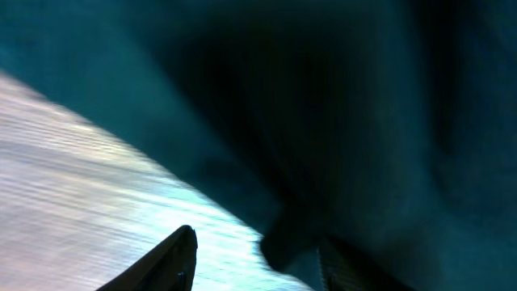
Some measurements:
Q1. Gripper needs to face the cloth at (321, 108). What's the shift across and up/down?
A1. Right 1.2 in, up 1.4 in.

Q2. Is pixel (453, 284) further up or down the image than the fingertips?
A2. Down.

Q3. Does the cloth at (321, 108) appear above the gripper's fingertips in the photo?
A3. Yes.

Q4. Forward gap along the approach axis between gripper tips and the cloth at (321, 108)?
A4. 1.7 in.

